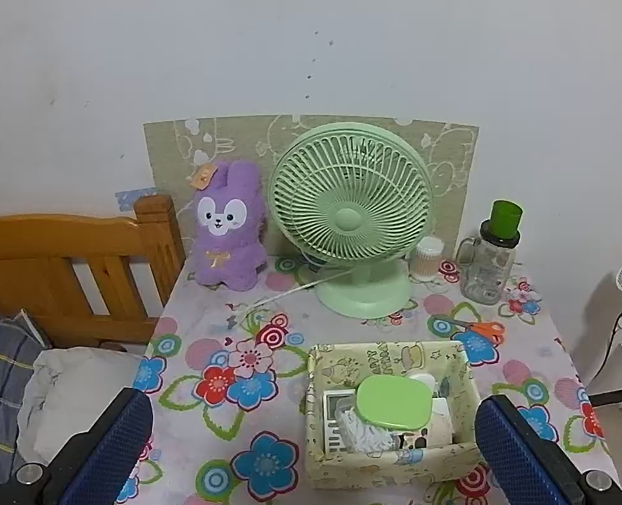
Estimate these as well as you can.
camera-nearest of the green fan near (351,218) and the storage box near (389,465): storage box
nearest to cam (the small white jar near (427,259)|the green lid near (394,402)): green lid
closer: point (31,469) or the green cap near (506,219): point (31,469)
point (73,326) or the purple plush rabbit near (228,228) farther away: point (73,326)
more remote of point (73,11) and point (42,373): point (42,373)
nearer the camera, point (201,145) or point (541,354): point (541,354)
